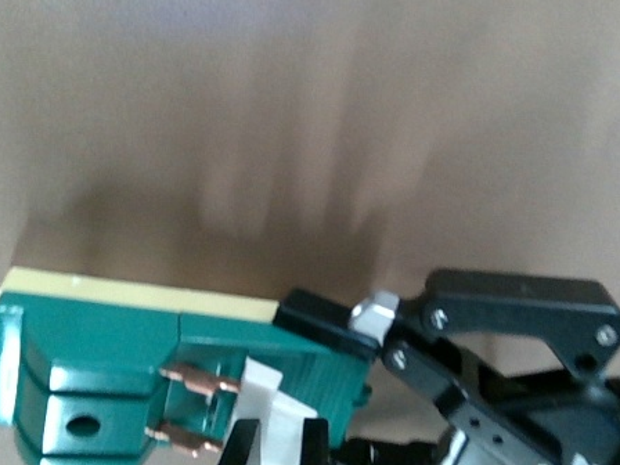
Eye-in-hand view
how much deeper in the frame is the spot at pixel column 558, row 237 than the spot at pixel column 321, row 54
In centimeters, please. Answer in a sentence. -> The extra depth of the spot at pixel column 558, row 237 over the spot at pixel column 321, row 54 is 4.9 centimeters.
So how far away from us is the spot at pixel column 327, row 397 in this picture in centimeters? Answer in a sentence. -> The distance between the camera and the spot at pixel column 327, row 397 comes out to 18.4 centimeters.
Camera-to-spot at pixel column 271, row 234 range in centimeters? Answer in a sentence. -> From the lens, the spot at pixel column 271, row 234 is about 18.8 centimeters away.
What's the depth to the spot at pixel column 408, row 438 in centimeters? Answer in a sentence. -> The photo places the spot at pixel column 408, row 438 at a depth of 23.9 centimeters.
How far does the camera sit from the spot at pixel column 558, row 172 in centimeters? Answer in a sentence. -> The distance between the lens and the spot at pixel column 558, row 172 is 20.8 centimeters.
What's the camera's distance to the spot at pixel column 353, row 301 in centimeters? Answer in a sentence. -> The spot at pixel column 353, row 301 has a depth from the camera of 20.6 centimeters.
